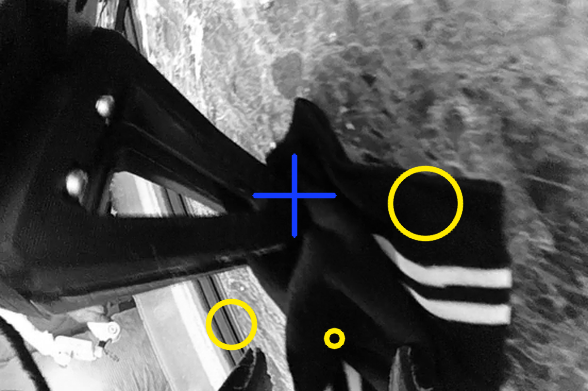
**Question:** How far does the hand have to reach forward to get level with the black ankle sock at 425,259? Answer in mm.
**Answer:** 7

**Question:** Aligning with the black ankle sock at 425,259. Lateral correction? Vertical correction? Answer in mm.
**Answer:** 22 to the right; 40 up

